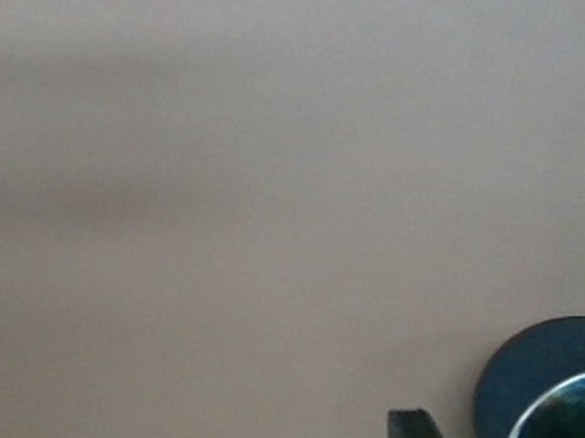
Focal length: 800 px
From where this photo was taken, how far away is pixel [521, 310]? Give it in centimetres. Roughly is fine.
67 centimetres

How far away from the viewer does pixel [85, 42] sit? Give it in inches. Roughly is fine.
23 inches

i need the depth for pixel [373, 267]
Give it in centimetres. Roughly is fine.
65 centimetres

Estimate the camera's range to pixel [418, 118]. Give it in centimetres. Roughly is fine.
61 centimetres

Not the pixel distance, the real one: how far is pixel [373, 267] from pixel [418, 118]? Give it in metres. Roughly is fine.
0.12 metres

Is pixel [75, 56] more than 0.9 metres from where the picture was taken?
No

